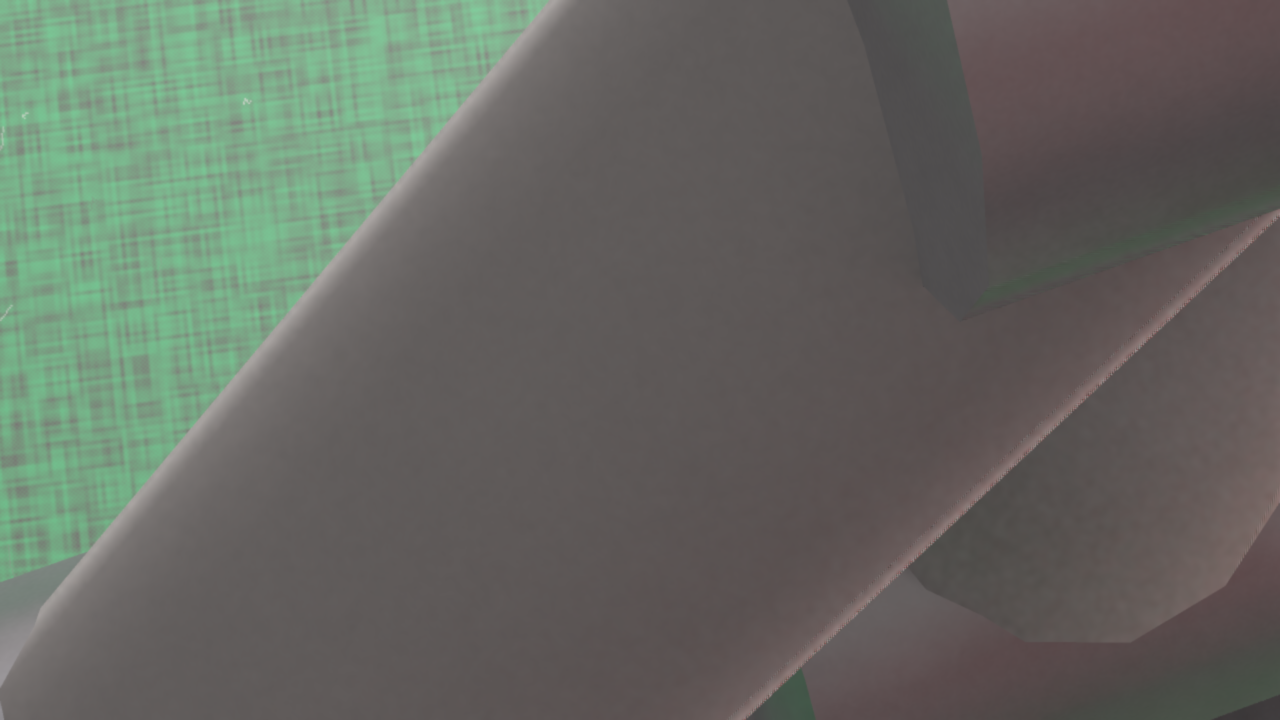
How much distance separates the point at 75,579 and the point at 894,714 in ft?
0.520

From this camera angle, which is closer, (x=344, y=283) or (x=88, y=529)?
(x=344, y=283)

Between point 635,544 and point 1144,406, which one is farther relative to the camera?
point 1144,406

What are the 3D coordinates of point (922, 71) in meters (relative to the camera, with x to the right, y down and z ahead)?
(0.027, -0.028, 0.433)

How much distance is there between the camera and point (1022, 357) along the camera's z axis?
0.483 m

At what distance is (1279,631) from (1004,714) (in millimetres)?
46

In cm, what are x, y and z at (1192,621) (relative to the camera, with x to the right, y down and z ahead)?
(8.7, 4.1, 70.4)

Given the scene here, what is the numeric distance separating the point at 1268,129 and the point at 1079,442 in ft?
0.539

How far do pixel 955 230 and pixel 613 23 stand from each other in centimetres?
6.1

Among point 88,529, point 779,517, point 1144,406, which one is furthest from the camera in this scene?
point 88,529

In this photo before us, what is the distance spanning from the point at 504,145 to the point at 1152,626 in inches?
8.95

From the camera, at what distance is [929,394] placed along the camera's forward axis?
0.485m

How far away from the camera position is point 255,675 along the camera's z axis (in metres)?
0.542

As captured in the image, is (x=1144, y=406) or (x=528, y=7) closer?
(x=1144, y=406)

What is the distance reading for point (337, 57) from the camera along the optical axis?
0.872 meters

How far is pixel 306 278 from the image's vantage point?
2.809 feet

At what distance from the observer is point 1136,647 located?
70.3 cm

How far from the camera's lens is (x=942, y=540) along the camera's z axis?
66.2 centimetres

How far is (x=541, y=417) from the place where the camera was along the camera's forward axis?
0.501 metres

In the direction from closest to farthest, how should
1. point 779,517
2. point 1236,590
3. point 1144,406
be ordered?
point 779,517 → point 1144,406 → point 1236,590

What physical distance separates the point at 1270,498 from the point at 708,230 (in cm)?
19.6

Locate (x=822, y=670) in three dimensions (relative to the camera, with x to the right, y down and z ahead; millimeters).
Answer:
(28, 48, 690)

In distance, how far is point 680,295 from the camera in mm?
484
